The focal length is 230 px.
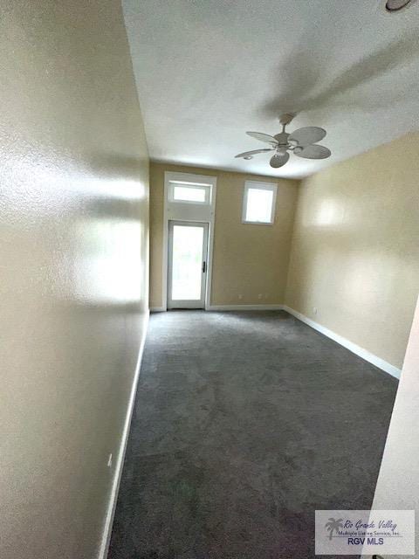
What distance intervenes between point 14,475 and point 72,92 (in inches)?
37.1

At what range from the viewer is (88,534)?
89 cm

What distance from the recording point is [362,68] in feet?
5.68

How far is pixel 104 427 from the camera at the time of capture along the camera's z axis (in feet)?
3.65

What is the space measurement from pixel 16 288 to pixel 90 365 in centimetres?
57

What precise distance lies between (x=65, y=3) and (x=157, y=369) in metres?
2.77

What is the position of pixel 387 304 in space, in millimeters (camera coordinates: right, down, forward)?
(2274, 319, 2938)

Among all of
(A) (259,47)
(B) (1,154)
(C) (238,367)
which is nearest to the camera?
(B) (1,154)

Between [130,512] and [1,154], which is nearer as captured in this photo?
[1,154]

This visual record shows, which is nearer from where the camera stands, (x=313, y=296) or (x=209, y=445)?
(x=209, y=445)

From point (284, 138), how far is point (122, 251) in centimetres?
203

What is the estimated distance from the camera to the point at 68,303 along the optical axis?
0.67 metres

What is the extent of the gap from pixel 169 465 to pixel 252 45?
293 centimetres

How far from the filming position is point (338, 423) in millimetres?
2039

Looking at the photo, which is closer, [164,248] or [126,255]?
[126,255]

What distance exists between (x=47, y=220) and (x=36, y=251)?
9 centimetres

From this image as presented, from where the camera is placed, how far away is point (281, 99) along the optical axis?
215 cm

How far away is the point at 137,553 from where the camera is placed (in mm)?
1138

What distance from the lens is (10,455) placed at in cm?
41

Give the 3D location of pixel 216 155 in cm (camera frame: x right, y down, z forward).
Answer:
(11, -201, 373)

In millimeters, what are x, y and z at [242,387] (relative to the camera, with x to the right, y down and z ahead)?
(351, 1157, 2463)

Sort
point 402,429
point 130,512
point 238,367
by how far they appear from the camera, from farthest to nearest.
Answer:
1. point 238,367
2. point 130,512
3. point 402,429

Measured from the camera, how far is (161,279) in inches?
183
